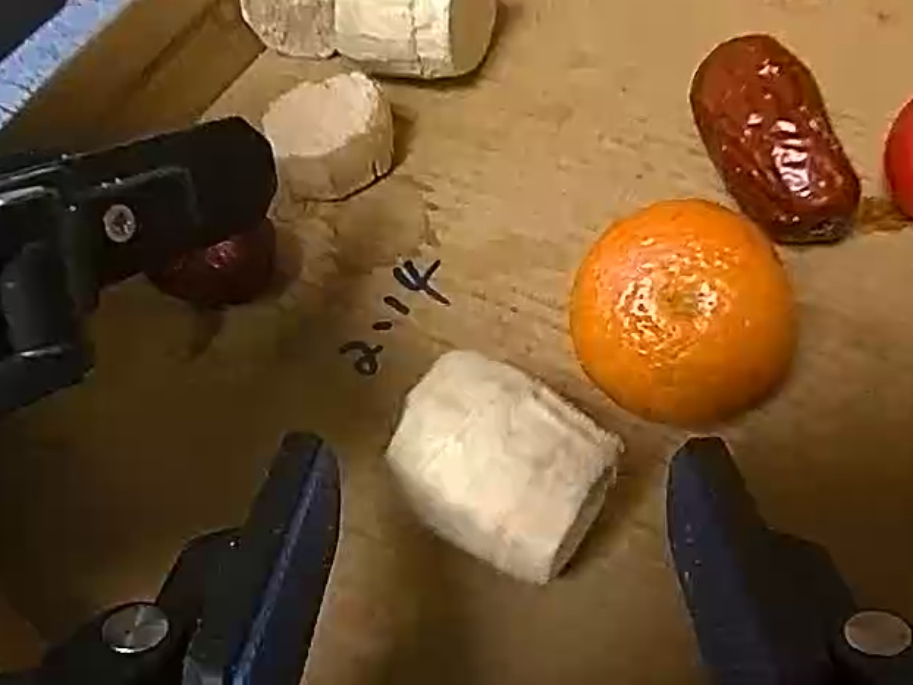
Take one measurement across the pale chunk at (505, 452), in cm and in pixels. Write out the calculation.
Physical span ≈ 2.8 cm
Opposite edges: (448, 542), (548, 385)
Span in the image = sqrt((548 - 448)^2 + (542 - 385)^2) = 186 px
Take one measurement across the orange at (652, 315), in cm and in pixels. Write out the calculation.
Physical span ≈ 3.7 cm
Opposite edges: (567, 315), (797, 315)
Span in the image = 797 - 567 = 230 px
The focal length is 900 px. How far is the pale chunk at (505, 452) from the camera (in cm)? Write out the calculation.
Depth = focal length * physical span / span in the image = 900 * 2.8 / 186 = 13.5 cm
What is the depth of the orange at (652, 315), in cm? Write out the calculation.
Depth = focal length * physical span / span in the image = 900 * 3.7 / 230 = 14.5 cm
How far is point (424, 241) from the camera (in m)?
0.186
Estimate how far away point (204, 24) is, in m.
0.227
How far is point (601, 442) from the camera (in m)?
0.129
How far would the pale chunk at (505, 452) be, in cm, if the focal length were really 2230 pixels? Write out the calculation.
Depth = focal length * physical span / span in the image = 2230 * 2.8 / 186 = 33.6 cm
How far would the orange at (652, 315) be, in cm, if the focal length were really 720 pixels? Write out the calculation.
Depth = focal length * physical span / span in the image = 720 * 3.7 / 230 = 11.6 cm
